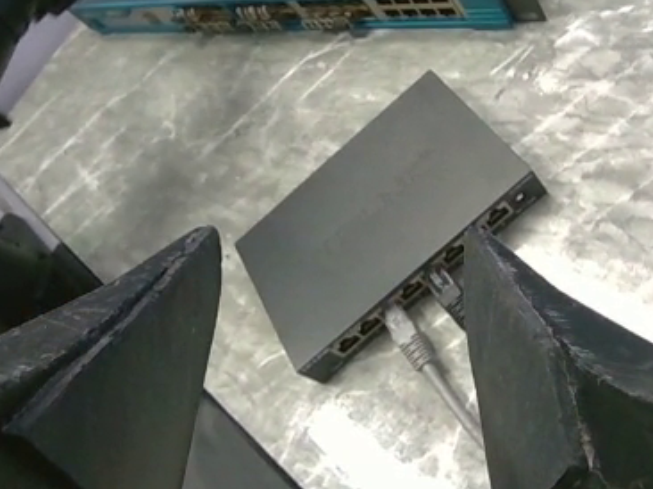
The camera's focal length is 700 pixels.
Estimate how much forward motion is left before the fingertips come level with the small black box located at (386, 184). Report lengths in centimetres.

Approx. 15.8 centimetres.

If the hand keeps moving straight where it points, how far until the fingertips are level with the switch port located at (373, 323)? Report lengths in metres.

Around 0.087 metres forward.

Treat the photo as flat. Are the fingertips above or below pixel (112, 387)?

The fingertips appear above pixel (112, 387) in the photo.

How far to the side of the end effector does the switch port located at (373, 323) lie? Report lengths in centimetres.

Something like 1.0 centimetres to the right.

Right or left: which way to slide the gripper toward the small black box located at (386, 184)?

Should be right.

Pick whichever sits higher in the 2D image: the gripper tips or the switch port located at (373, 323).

The gripper tips are higher in the 2D image.

